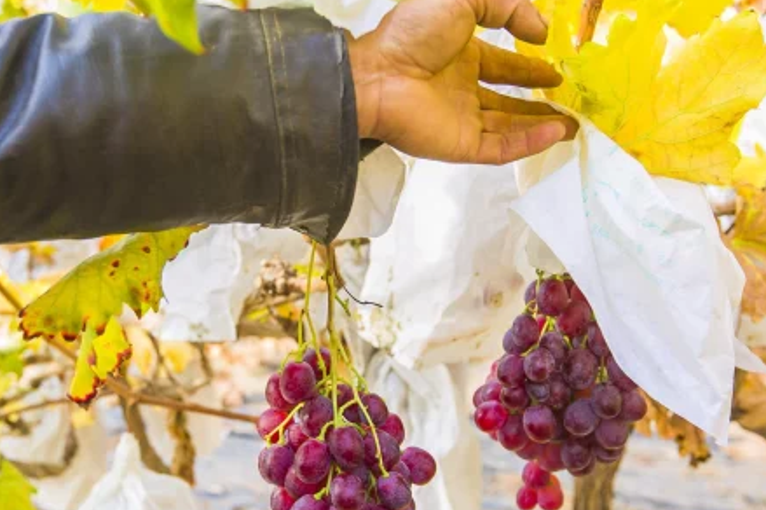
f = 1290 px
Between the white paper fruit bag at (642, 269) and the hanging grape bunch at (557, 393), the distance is 17.4 cm.
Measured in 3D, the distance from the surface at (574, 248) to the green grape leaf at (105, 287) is 37.9 cm.
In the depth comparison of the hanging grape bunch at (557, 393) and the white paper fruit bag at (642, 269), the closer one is the white paper fruit bag.
